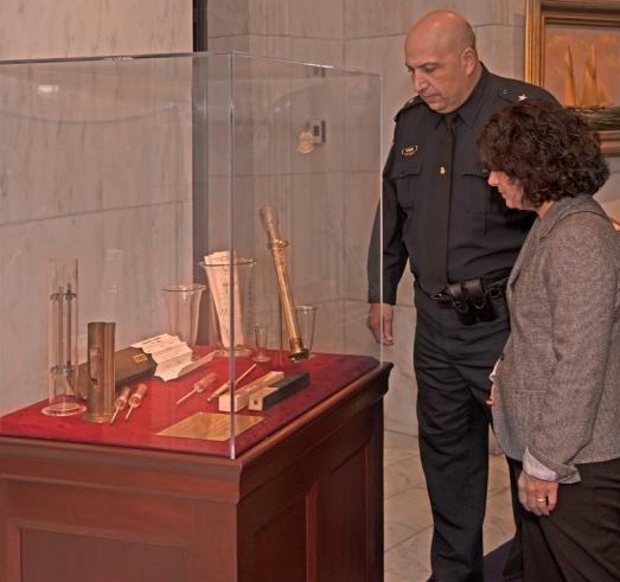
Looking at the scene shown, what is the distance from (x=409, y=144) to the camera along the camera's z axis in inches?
164

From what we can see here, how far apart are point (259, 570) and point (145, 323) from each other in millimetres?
642

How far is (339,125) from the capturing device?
3.41m

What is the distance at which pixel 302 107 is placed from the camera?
122 inches

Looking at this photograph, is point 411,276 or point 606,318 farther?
point 411,276

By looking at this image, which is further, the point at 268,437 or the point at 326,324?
the point at 326,324

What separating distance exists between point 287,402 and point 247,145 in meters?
0.72

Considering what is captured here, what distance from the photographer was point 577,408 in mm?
2903

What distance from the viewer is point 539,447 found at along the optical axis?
2.97 m

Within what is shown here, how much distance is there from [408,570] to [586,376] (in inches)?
81.1

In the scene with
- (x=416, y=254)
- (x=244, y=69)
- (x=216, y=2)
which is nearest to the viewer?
(x=244, y=69)

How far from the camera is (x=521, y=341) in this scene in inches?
121

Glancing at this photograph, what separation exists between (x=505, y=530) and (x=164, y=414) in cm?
275

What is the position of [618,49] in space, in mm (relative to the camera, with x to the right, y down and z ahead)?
(1767, -1387, 7004)

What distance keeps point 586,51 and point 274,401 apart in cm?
443

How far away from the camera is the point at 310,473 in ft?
10.5

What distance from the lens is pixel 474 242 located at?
12.9ft

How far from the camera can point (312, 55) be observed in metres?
6.90

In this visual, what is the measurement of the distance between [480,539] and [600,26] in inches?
144

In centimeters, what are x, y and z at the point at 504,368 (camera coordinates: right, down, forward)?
(51, 20, 319)

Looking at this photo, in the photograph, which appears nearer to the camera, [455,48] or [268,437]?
[268,437]

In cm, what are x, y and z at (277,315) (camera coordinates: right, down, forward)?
(-8, 6, 306)

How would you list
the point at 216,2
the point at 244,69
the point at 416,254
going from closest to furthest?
the point at 244,69 → the point at 416,254 → the point at 216,2
